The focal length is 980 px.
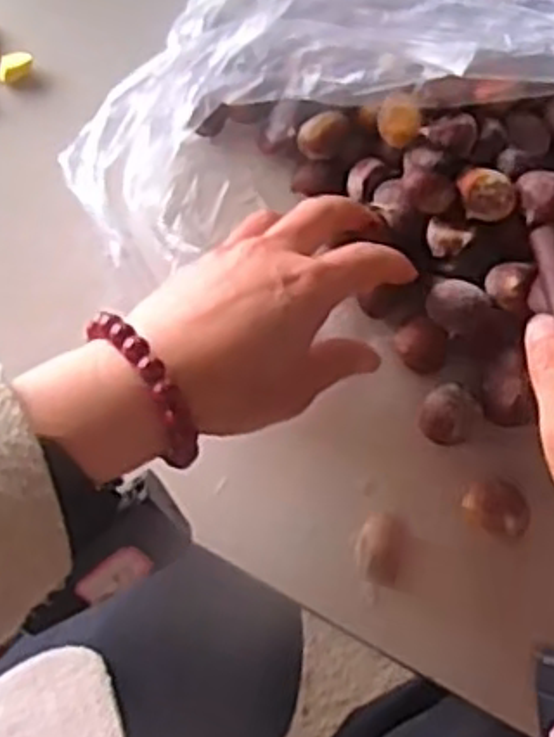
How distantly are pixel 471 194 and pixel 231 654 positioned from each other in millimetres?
320

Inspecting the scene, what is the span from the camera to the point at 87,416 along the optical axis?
0.34m

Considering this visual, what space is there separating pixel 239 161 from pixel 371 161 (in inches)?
2.75

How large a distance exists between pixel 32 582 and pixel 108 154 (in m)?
0.19

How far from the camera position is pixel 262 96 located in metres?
0.48

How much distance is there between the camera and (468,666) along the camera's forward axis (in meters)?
0.43

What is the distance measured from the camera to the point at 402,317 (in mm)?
471

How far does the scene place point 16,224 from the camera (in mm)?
484

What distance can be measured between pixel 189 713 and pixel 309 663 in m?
0.36

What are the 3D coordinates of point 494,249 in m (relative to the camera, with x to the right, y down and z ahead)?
(0.102, -0.057, 0.461)

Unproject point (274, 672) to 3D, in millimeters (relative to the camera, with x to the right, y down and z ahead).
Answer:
(-2, 180, 623)

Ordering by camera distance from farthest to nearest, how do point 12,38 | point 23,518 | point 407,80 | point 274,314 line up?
point 12,38, point 407,80, point 274,314, point 23,518

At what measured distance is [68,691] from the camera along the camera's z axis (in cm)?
52.0

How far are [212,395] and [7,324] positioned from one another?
160 millimetres

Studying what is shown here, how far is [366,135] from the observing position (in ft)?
1.58

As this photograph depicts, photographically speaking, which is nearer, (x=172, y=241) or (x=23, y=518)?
(x=23, y=518)

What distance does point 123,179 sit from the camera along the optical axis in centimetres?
46.1

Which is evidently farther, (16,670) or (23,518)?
(16,670)

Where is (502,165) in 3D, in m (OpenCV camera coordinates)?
(0.107, -0.097, 0.461)

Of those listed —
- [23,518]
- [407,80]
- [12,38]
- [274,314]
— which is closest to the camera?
[23,518]

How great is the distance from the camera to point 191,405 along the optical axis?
13.84 inches

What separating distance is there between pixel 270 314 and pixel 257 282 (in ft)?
0.05

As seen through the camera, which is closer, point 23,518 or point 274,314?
point 23,518
